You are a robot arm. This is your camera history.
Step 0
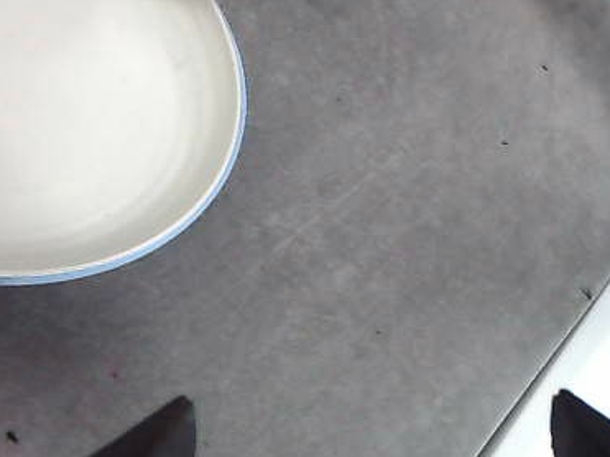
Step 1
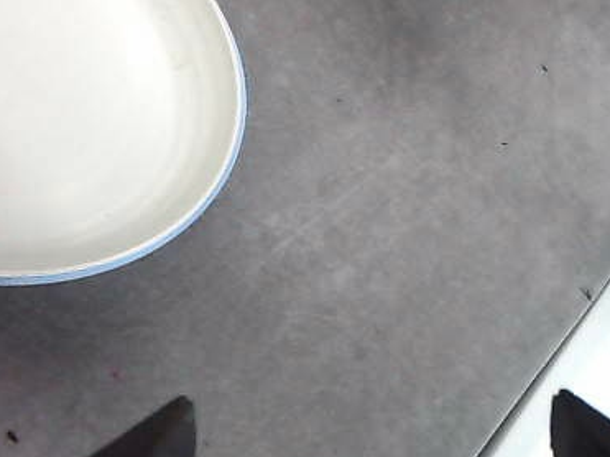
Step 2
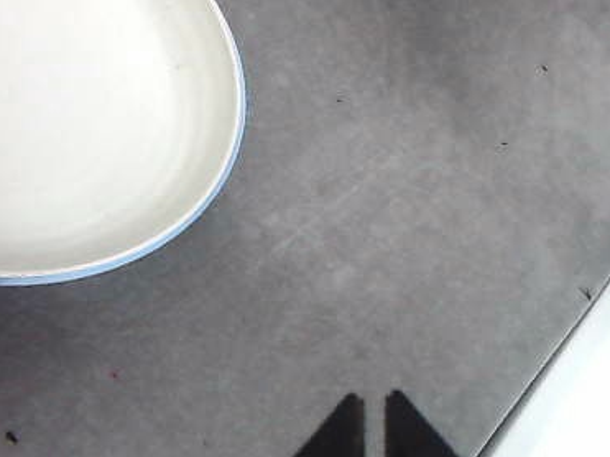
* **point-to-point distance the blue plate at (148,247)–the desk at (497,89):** 0.276 m.
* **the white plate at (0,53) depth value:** 0.329 m.
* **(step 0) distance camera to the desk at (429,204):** 0.416 m.
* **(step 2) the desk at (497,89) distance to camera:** 0.472 m.
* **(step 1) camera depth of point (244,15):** 0.407 m.
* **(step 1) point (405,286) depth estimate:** 0.389 m.
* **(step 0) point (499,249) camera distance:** 0.425 m.
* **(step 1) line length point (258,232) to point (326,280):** 0.041 m.
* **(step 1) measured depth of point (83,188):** 0.325 m.
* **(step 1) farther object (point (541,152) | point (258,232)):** Point (541,152).
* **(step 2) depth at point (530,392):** 0.398 m.
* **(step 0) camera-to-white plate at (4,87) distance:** 0.318 m.
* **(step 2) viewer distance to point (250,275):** 0.356 m.
